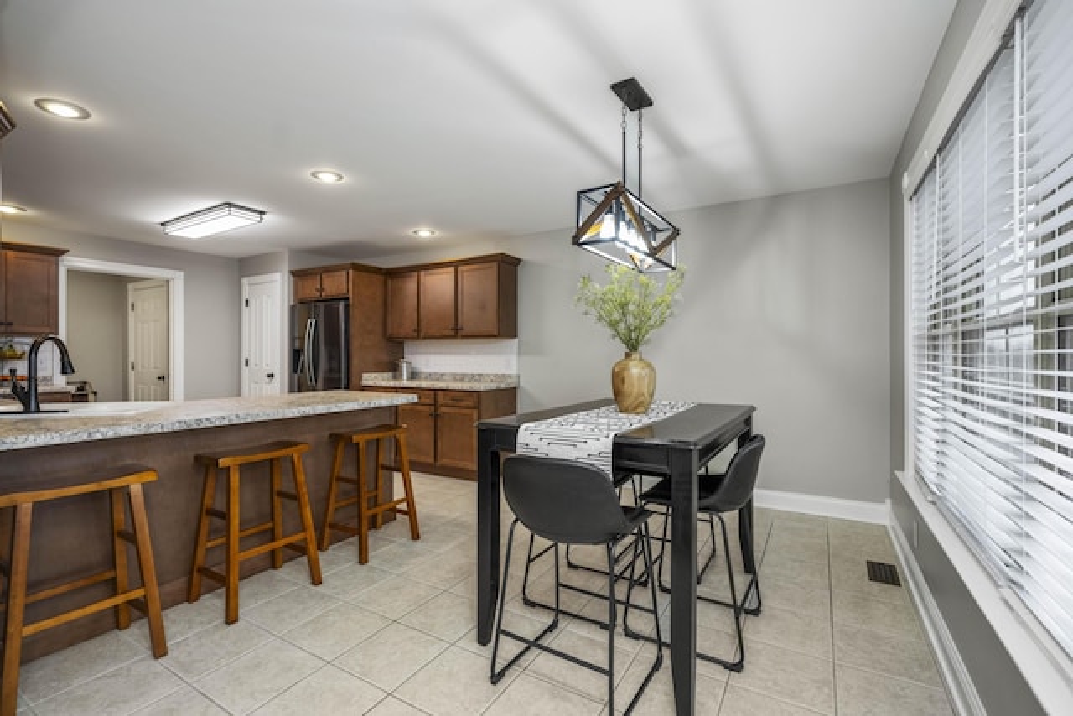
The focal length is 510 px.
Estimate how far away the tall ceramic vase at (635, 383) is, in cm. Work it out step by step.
Edge pixels: (633, 352), (633, 414)
Actual size: about 30.9 cm
Size in pixels = 414 - 352 = 62 px
Distance = focal length * actual size / size in pixels = 510 * 30.9 / 62 = 254.2 cm
